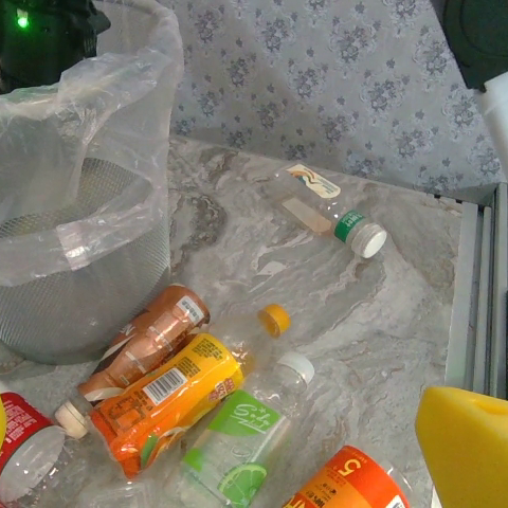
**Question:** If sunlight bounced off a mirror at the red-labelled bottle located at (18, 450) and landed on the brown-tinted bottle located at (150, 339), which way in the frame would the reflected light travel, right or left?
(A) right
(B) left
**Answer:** A

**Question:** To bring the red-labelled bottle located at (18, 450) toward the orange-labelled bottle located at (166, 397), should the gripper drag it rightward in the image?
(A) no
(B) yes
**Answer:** B

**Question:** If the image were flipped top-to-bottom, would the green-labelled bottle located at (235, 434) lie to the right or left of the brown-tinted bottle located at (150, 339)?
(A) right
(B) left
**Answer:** A

